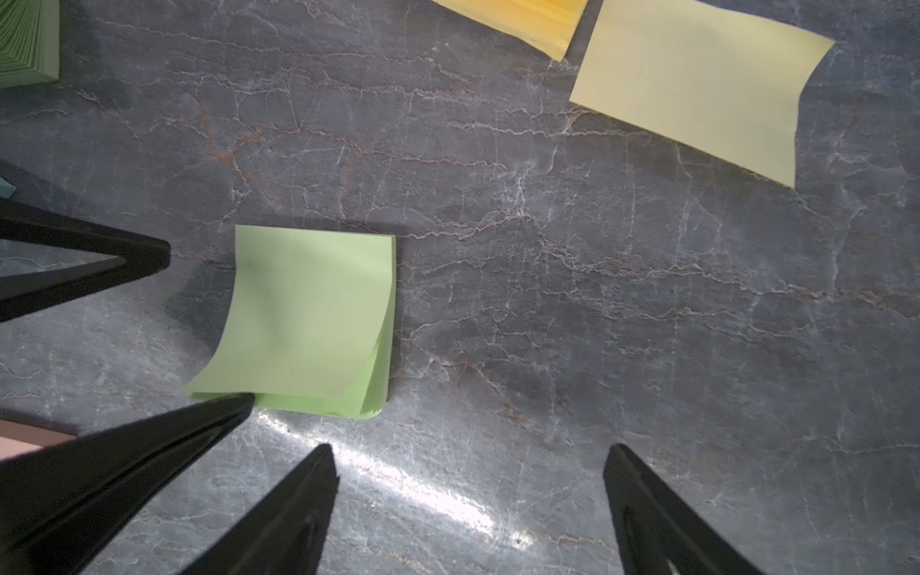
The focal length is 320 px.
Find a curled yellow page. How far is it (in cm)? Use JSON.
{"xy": [695, 70], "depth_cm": 15.7}
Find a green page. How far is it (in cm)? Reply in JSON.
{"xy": [304, 348], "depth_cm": 15.3}
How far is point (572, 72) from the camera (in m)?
0.162
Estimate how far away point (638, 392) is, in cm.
15.1
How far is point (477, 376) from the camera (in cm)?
15.5
